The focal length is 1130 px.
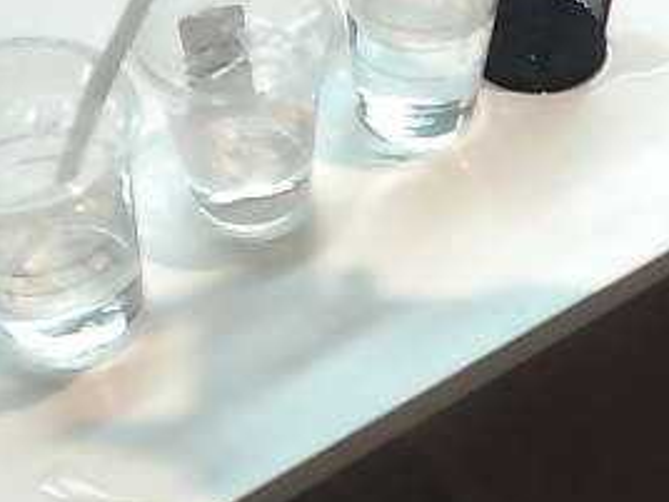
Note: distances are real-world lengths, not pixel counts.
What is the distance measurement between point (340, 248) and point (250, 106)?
0.104m

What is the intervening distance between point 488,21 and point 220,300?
184 mm

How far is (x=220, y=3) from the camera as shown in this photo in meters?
0.501

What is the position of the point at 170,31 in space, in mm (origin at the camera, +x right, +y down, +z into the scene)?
(-70, -94, 490)

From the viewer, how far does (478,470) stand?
1.267 m

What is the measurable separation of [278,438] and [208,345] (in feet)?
0.192

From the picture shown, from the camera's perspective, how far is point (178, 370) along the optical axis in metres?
0.510

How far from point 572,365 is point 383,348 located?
2.888 ft

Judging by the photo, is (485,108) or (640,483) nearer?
(485,108)

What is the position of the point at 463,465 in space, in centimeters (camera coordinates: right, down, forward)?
(14.5, 24.3, 127.2)

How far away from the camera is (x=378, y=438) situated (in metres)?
0.499

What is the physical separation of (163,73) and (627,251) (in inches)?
9.36

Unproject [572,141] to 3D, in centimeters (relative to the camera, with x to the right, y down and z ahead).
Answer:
(12.6, -5.8, 59.5)

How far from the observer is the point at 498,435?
1294mm

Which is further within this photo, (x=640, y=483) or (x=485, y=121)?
(x=640, y=483)

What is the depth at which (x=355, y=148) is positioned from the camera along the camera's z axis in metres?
0.594

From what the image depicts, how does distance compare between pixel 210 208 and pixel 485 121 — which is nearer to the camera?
pixel 210 208

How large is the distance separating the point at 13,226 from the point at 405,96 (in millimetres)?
220

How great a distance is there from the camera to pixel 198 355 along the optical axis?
0.515m

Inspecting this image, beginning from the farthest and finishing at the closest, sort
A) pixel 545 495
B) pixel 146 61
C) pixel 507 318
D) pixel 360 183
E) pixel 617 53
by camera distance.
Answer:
pixel 545 495 > pixel 617 53 > pixel 360 183 > pixel 507 318 > pixel 146 61

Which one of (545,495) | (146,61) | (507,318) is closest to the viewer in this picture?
(146,61)

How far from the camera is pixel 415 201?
570mm

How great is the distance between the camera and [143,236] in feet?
1.834
